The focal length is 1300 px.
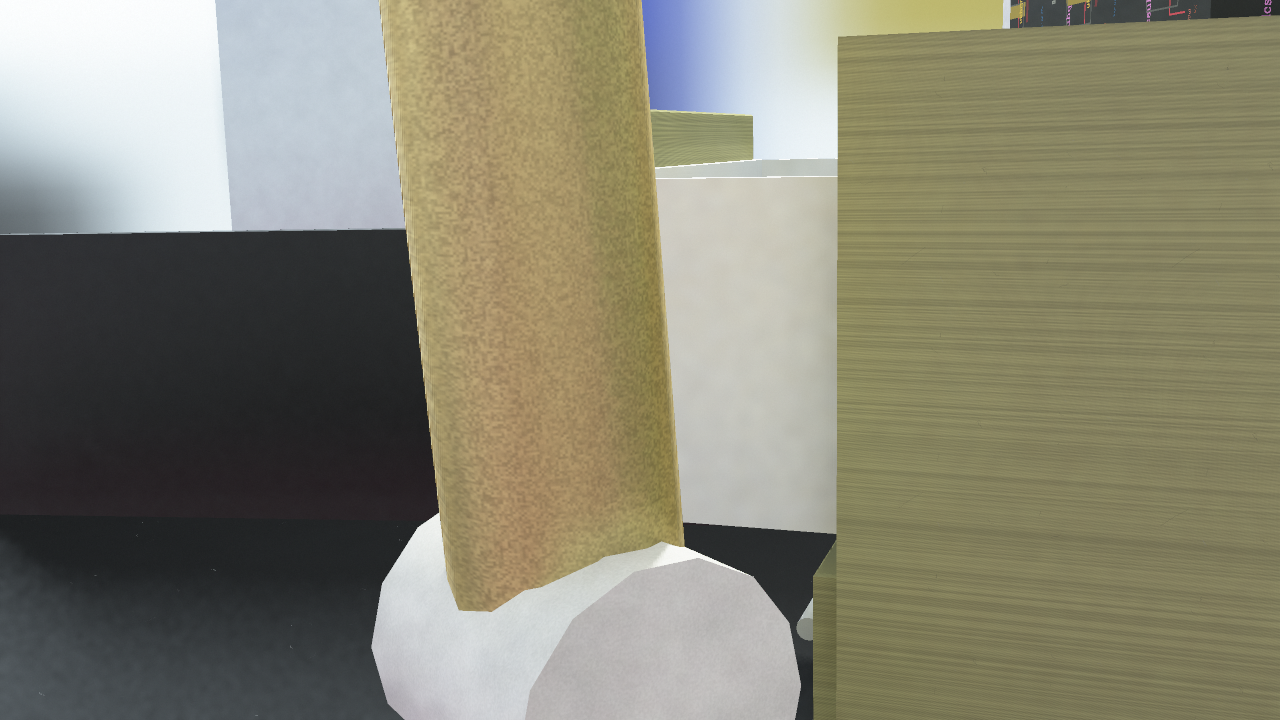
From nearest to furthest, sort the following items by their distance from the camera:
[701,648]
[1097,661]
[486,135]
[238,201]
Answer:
[486,135]
[701,648]
[1097,661]
[238,201]

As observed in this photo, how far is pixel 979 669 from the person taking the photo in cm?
41.7

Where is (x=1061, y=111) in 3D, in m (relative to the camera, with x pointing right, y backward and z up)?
(0.124, -0.381, 0.073)

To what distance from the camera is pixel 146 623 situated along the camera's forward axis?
2.858 ft

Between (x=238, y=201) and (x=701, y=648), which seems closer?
(x=701, y=648)

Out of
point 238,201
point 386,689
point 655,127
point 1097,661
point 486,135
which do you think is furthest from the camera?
point 238,201

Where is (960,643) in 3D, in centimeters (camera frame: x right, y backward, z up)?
(10.3, -41.7, -9.1)

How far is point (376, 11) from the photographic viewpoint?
9.863ft

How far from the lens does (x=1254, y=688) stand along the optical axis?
15.36 inches

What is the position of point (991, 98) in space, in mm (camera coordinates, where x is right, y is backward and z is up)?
(105, -387, 78)

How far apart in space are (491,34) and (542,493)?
109 millimetres

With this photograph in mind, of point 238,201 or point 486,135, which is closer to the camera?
point 486,135

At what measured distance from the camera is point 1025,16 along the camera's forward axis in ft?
1.916

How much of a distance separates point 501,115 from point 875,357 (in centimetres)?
16.5

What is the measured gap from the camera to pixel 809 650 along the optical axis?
0.799 m

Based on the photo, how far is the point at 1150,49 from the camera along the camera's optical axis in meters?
0.371

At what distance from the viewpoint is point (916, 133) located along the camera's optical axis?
39.6 cm

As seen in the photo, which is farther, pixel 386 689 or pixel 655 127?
pixel 655 127

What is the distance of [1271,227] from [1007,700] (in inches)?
6.52

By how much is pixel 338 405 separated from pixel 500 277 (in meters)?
0.976

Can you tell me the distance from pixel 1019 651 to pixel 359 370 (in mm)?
915

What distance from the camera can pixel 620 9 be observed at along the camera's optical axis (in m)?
0.308

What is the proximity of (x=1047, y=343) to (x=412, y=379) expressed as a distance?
2.967 feet
